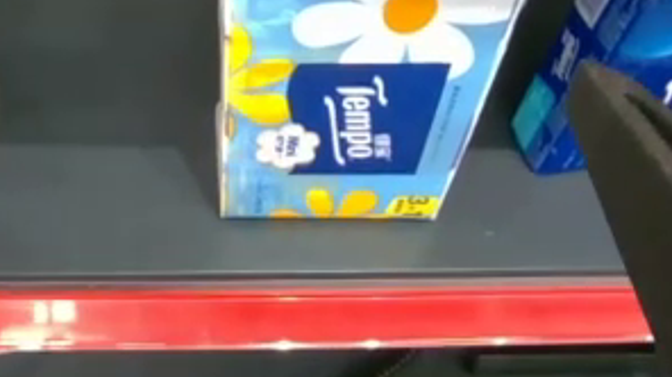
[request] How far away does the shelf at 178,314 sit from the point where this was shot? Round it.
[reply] 45 cm.
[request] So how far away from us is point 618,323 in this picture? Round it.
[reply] 50 cm.
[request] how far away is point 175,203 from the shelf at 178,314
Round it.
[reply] 7 cm.
